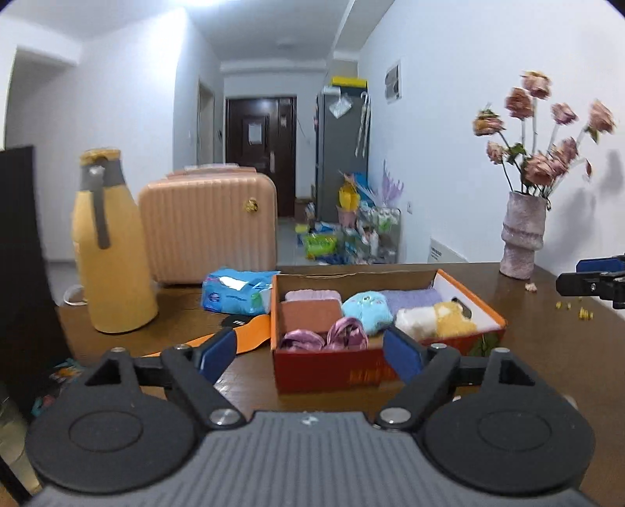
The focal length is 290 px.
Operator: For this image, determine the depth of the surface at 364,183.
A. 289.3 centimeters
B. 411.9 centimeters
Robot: A.
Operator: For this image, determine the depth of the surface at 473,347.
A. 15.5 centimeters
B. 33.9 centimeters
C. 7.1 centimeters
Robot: B.
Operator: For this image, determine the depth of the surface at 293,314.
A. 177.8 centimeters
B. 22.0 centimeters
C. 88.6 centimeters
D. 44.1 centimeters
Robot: D.
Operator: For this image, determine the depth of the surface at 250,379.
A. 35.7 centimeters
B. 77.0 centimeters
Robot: A.
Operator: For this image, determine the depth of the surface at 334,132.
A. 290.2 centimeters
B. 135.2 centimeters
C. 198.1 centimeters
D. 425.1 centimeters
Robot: A.
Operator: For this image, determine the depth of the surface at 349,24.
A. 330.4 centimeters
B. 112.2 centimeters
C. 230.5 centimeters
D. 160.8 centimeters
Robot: C.
